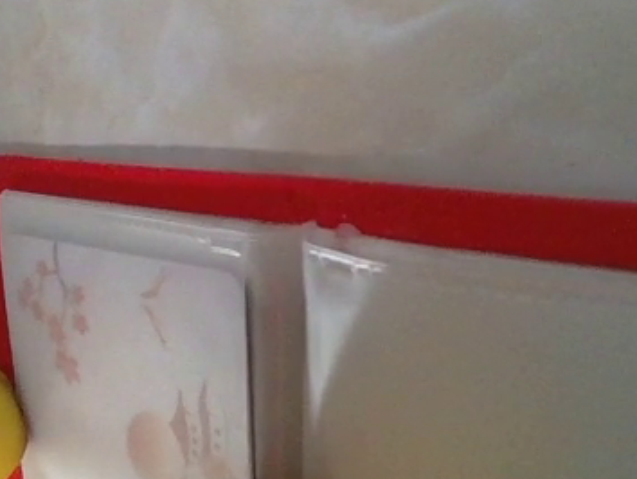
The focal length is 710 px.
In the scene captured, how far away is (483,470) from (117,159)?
0.225ft

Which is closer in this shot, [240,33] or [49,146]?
[240,33]

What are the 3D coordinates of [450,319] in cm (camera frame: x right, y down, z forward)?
(1.5, 0.9, 8.0)

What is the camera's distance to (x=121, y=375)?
110 mm

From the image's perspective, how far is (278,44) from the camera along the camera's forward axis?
8.8 centimetres

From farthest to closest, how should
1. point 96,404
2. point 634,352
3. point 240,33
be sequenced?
point 96,404
point 240,33
point 634,352

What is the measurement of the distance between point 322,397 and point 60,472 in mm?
63

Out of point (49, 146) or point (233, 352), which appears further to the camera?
point (49, 146)

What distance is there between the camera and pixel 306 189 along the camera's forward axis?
0.291 feet

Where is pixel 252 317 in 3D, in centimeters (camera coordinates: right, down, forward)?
(-0.9, 1.0, 9.2)

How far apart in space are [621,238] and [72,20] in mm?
84

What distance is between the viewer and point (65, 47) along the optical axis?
0.110 metres

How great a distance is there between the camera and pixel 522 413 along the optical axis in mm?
76

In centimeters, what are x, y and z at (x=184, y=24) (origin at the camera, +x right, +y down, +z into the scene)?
(-1.8, -2.9, 9.6)

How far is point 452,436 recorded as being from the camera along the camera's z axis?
0.082 m

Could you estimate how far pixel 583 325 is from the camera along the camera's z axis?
0.072 metres

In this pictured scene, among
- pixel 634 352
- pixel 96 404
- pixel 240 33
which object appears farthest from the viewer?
pixel 96 404

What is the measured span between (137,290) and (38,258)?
0.025 m

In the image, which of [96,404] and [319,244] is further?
[96,404]

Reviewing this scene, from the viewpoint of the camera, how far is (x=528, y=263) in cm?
7.5

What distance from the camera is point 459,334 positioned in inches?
3.12

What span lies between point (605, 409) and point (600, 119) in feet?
0.093
